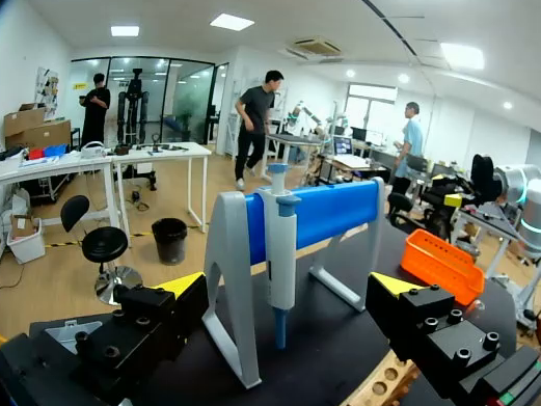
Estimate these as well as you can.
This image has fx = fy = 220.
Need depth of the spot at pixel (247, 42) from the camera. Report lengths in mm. 3653 mm or so.
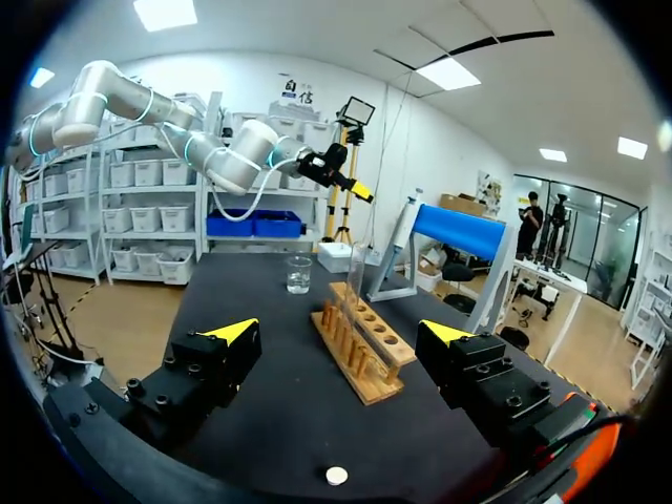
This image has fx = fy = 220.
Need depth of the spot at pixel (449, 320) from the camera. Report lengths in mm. 495 mm or so.
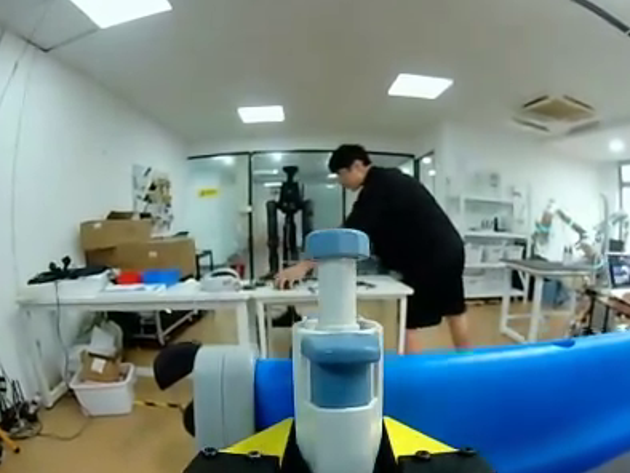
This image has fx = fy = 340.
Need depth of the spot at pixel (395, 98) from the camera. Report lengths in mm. 3847 mm or so.
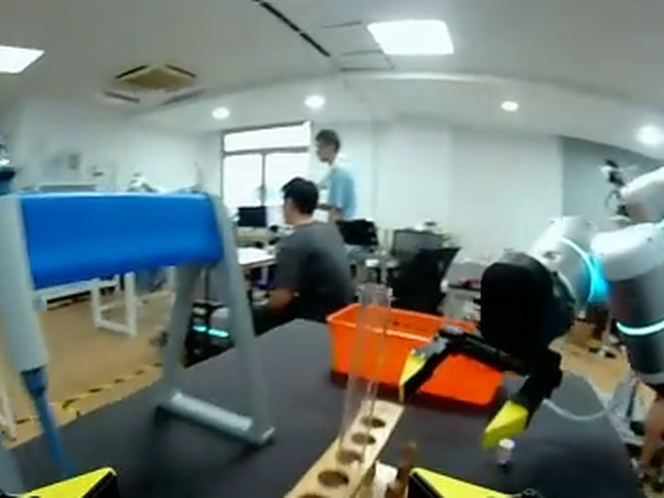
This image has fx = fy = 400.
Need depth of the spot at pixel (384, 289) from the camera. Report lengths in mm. 237 mm or so.
